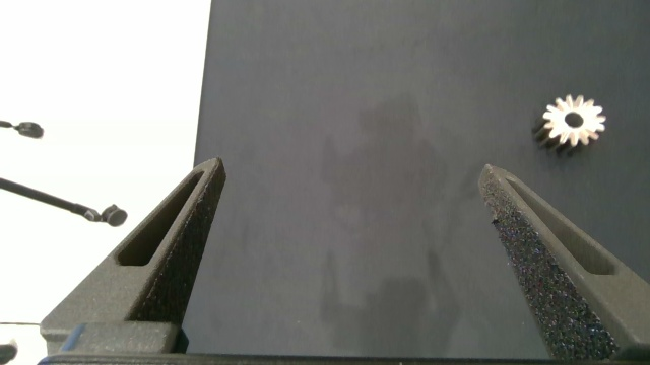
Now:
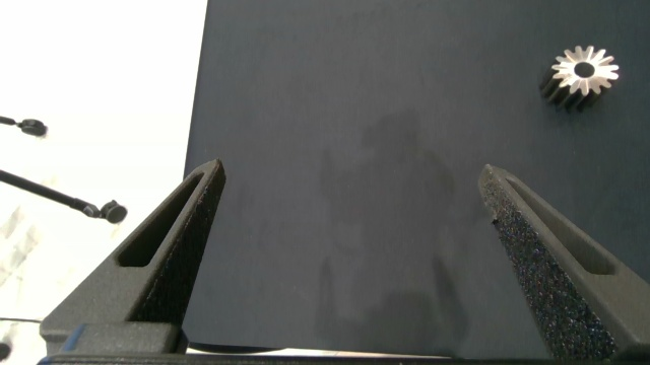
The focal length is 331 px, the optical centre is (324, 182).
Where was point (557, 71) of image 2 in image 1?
[548, 120]
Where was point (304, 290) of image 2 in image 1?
[306, 323]
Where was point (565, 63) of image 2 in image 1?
[556, 112]
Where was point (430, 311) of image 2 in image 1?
[425, 347]
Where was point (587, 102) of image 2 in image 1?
[576, 149]
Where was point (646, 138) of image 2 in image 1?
[630, 185]
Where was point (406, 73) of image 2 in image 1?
[404, 111]
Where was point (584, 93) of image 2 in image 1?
[573, 144]
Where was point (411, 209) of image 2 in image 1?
[408, 248]
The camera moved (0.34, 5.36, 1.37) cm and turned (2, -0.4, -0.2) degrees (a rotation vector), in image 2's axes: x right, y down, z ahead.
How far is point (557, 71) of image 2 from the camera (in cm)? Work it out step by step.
Match in image 1: (548, 120)
Lens distortion: small
With the camera's turn undone = (548, 120) rotated by (-2, 0.4, 0.2) degrees = (550, 132)
Shift in y = 132 - 71 = 61 px
Pixels from centre = 132 - 182 = -50 px
Depth = (focal length · move down - pixels from centre · move ahead) / shift = (331 · 5.36 - (-50) · 1.37) / 61 = (1774.16 - (-68.5)) / 61 = 1842.66 / 61 = 30.2 cm
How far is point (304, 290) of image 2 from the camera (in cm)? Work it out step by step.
Match in image 1: (306, 323)
Lens distortion: small
With the camera's turn undone = (306, 323) rotated by (-2, 0.4, 0.2) degrees = (308, 337)
Shift in y = 337 - 290 = 47 px
Pixels from centre = 337 - 182 = 155 px
Depth = (focal length · move down - pixels from centre · move ahead) / shift = (331 · 5.36 - 155 · 1.37) / 47 = (1774.16 - 212.35) / 47 = 1561.81 / 47 = 33.2 cm
